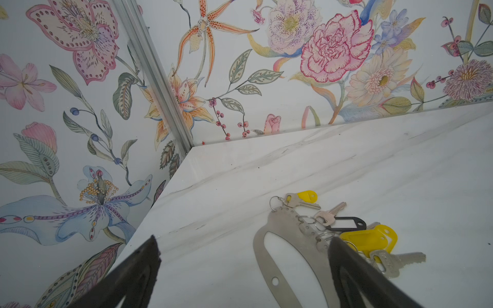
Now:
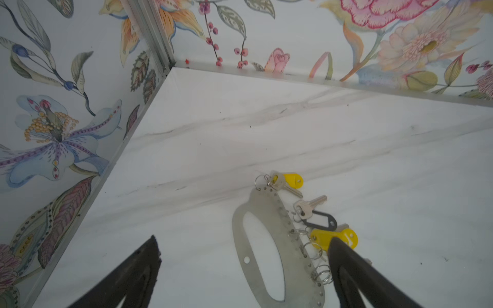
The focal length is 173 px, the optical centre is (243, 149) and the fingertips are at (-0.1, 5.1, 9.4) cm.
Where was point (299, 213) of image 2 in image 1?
[321, 222]
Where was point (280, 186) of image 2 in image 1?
[296, 203]
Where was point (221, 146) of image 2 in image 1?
[235, 186]
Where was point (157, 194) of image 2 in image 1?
[178, 237]
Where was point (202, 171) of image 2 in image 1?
[219, 208]
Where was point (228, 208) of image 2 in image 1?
[248, 233]
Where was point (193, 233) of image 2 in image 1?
[214, 264]
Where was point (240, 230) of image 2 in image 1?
[263, 251]
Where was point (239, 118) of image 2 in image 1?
[248, 164]
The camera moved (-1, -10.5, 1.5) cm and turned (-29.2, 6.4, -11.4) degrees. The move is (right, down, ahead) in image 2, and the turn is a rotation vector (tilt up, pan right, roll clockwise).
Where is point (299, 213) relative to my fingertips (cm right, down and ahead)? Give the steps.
Same point in image 1: (321, 222)
Lens distortion: small
Corrected for the turn = (321, 222) rotated by (29.2, -6.4, 11.4) degrees = (287, 140)
Parallax in y = 140 - 213 = -73 px
Pixels from centre = 140 - 149 = -9 px
Depth = (focal length * move down - pixels from centre * move ahead) / parallax = (173 * (-10.5) - (-9) * 1.5) / (-73) = (-1816.5 - (-13.5)) / (-73) = -1803 / (-73) = 24.7 cm
Right of the camera ~ 8.0 cm
Down from the camera ~ 8.5 cm
Offset = (right, down, depth) - fingertips = (8.0, 8.5, 24.7) - (-0.1, 5.1, 9.4) = (8.1, 3.4, 15.3) cm
Would closing now pinch that exact spot? no
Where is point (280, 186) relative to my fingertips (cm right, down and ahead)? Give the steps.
Same point in image 1: (296, 203)
Lens distortion: small
Corrected for the turn = (296, 203) rotated by (29.2, -6.4, 11.4) degrees = (271, 120)
Parallax in y = 120 - 186 = -66 px
Pixels from centre = 120 - 149 = -29 px
Depth = (focal length * move down - pixels from centre * move ahead) / parallax = (173 * (-10.5) - (-29) * 1.5) / (-66) = (-1816.5 - (-43.5)) / (-66) = -1773 / (-66) = 26.9 cm
Right of the camera ~ 5.8 cm
Down from the camera ~ 5.3 cm
Offset = (right, down, depth) - fingertips = (5.8, 5.3, 26.9) - (-0.1, 5.1, 9.4) = (5.9, 0.2, 17.5) cm
Would closing now pinch that exact spot? no
